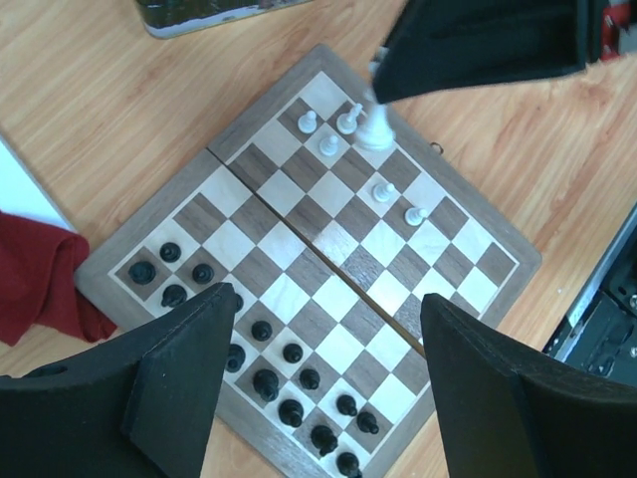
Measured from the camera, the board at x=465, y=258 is 38 cm away.
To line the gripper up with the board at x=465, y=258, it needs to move 12 cm right.
